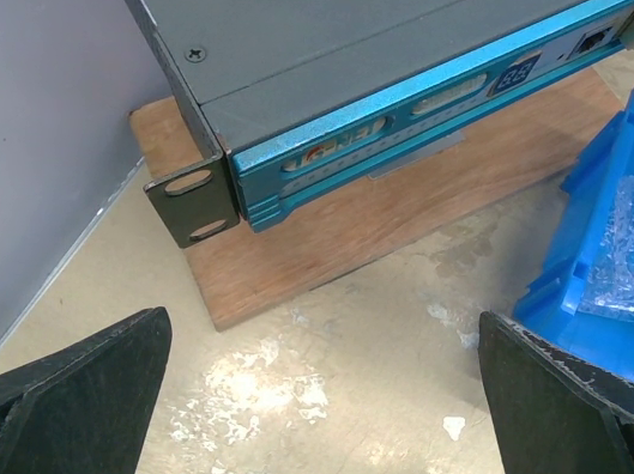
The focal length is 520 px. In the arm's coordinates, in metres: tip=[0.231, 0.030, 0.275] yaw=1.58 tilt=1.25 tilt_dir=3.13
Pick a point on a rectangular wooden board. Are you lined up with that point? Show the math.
Rectangular wooden board: pixel (254, 268)
Going straight down, the gripper lands at: (315, 408)
Offset right in the picture ≈ -0.052 m
Offset up in the picture ≈ 0.107 m
Picture right, in the arm's axes = (cos(yaw), sin(yaw)) = (cos(1.58), sin(1.58)) = (-0.009, 1.000)
Picture up, in the arm's axes = (-sin(yaw), cos(yaw)) = (-1.000, -0.009)
Move = offset right × picture right + offset up × picture up = -0.052 × (-0.009, 1.000) + 0.107 × (-1.000, -0.009) = (-0.107, -0.053) m
New position = tip + move = (0.231, 0.030) + (-0.107, -0.053) = (0.124, -0.023) m
Length of the move = √((-0.107)² + (-0.053)²) = 0.119 m
Lined up (within 0.02 m)? 0.119 ≥ 0.02, so no
